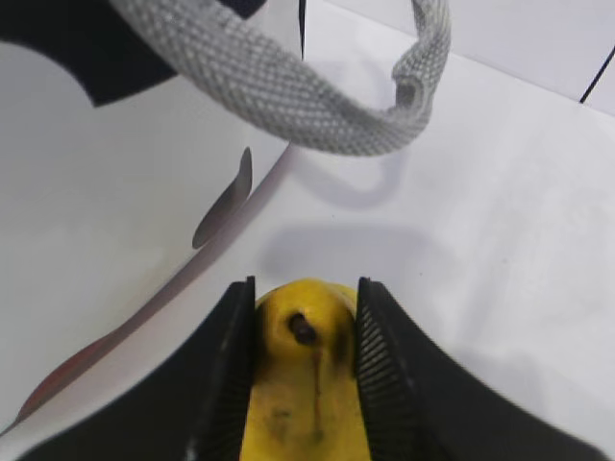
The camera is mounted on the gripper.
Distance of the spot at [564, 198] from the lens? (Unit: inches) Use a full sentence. From where the picture was taken, the spot at [564, 198] is about 11.7 in away.
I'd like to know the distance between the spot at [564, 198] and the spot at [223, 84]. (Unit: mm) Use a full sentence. The Euclidean distance from the spot at [564, 198] to the spot at [223, 84] measures 273 mm.
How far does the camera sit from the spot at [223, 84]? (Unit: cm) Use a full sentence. Relative to the camera, the spot at [223, 84] sits at a depth of 8.7 cm.
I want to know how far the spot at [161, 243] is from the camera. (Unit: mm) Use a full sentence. The estimated depth of the spot at [161, 243] from the camera is 174 mm.
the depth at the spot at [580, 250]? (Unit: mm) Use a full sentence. The spot at [580, 250] is at a depth of 266 mm.
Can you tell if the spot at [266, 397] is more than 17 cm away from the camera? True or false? False
